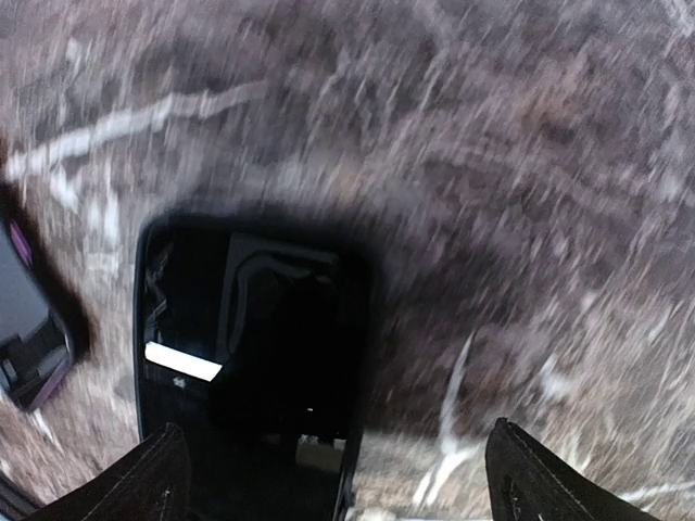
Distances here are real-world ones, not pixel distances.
The point at (397,169) and the point at (117,238) sit about 0.095 m from each other.
Of the point at (25,251) and the point at (79,430), the one with the larger depth is the point at (79,430).
The point at (501,40) appears at a camera distance of 0.090 m.
The point at (117,238) has a depth from the camera of 0.113 m.
Of the point at (529,455) and the point at (37,335), nearest the camera position is the point at (529,455).
The distance of the point at (529,455) from the point at (37,335) is about 0.172 m.
